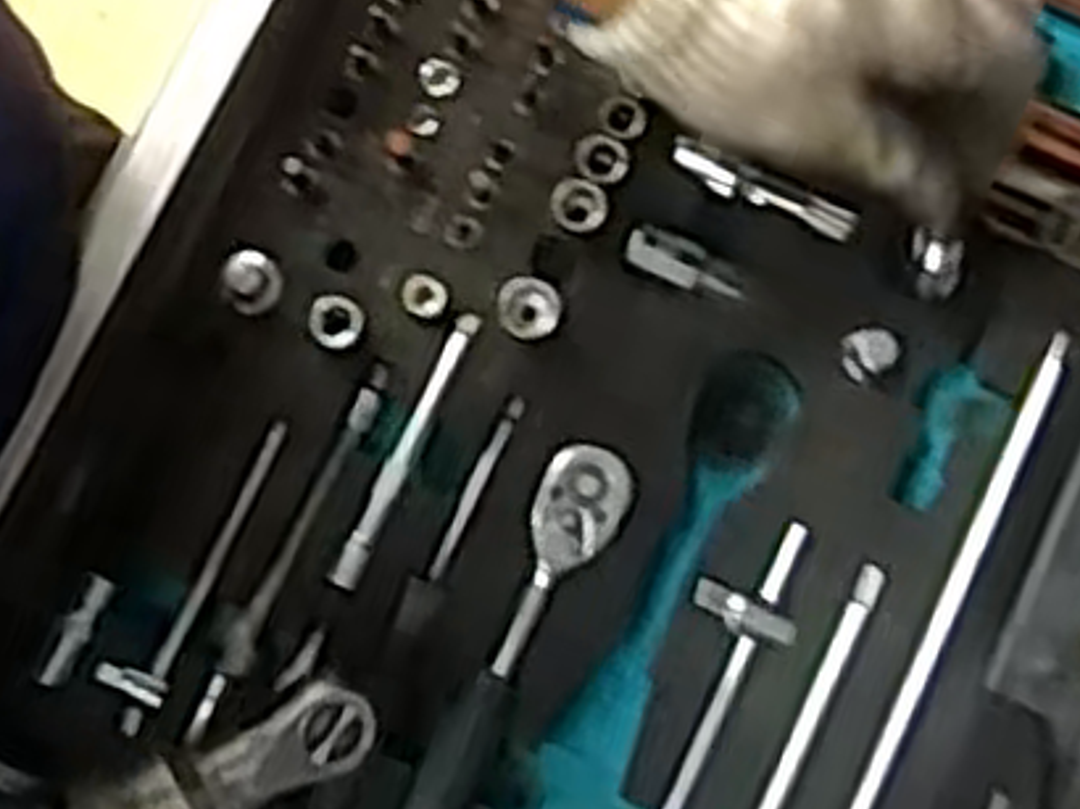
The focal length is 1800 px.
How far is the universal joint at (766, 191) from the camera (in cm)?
62.7
